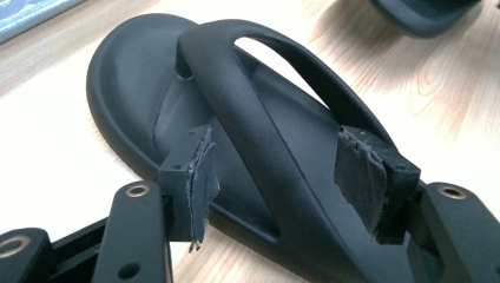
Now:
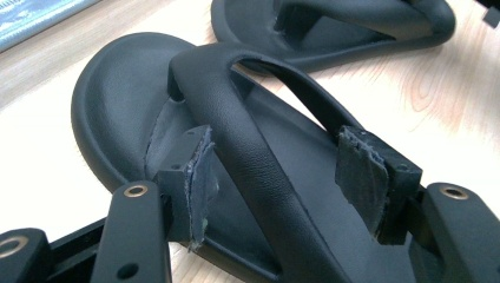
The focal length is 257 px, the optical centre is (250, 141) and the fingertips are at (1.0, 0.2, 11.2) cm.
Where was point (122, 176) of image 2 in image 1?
[132, 143]
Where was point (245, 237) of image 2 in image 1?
[246, 202]
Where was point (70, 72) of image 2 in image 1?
[86, 50]
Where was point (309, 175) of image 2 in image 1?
[310, 149]
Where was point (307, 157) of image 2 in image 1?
[308, 132]
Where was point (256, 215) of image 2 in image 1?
[260, 187]
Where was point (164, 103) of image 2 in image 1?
[173, 79]
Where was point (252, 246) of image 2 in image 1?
[252, 210]
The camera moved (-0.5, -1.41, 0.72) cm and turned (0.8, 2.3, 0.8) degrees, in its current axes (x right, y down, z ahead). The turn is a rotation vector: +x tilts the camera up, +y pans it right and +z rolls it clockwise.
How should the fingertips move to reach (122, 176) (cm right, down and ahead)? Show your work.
Match in image 1: (132, 143)
Lens distortion: small
With the camera's turn undone = (132, 143) rotated by (-0.8, -2.3, -0.8) degrees = (119, 148)
Disparity in y = 148 - 176 = -28 px
Pixels from centre = 148 - 141 = 7 px
Depth = (focal length * move down - pixels from centre * move ahead) / disparity = (257 * (-1.41) - 7 * 0.72) / (-28) = (-362.37 - 5.04) / (-28) = -367.41 / (-28) = 13.1 cm
Right of the camera = (x - centre x) * depth / focal length = (122 - 250) * 13.1 / 257 = -6.5 cm
Down from the camera = (y - centre y) * depth / focal length = (176 - 141) * 13.1 / 257 = 1.8 cm
From the fingertips = (right, down, depth) - fingertips = (-6.5, 1.8, 13.1) - (1.0, 0.2, 11.2) = (-7.5, 1.6, 1.9) cm
Between the fingers? no
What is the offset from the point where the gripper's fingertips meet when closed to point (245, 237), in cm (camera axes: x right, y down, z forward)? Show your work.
Match in image 1: (246, 202)
Lens distortion: small
With the camera's turn undone = (246, 202) rotated by (-0.8, -2.3, -0.8) degrees = (237, 206)
Disparity in y = 206 - 237 = -31 px
Pixels from centre = 206 - 141 = 65 px
Depth = (focal length * move down - pixels from centre * move ahead) / disparity = (257 * (-1.41) - 65 * 0.72) / (-31) = (-362.37 - 46.8) / (-31) = -409.17 / (-31) = 13.2 cm
Right of the camera = (x - centre x) * depth / focal length = (245 - 250) * 13.2 / 257 = -0.3 cm
Down from the camera = (y - centre y) * depth / focal length = (237 - 141) * 13.2 / 257 = 4.9 cm
From the fingertips = (right, down, depth) - fingertips = (-0.3, 4.9, 13.2) - (1.0, 0.2, 11.2) = (-1.3, 4.7, 2.0) cm
Between the fingers? no
